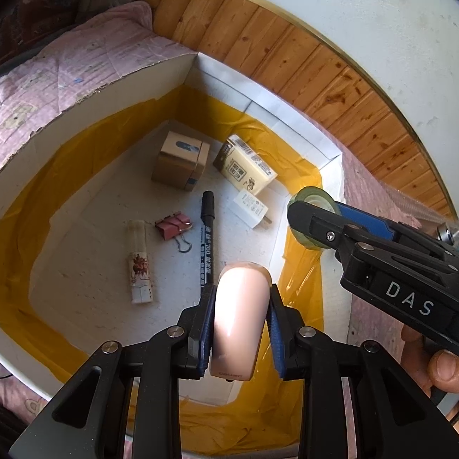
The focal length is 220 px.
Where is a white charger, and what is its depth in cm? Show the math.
Position in the image: (251, 209)
Edge pixels: (243, 221), (260, 200)
Size in the image = sqrt((260 - 243)^2 + (221 - 200)^2) = 27 px
True size ≈ 3.3 cm
Distance = focal length * true size / size in the image = 220 * 3.3 / 27 = 26.9 cm
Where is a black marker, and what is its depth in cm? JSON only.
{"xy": [208, 240], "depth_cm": 22.1}
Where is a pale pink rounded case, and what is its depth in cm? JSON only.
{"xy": [238, 317], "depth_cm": 8.5}
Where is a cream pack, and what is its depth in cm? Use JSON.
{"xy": [244, 165], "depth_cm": 25.3}
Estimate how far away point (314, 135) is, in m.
0.23
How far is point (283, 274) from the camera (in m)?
0.23
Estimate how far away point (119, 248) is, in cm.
18.5
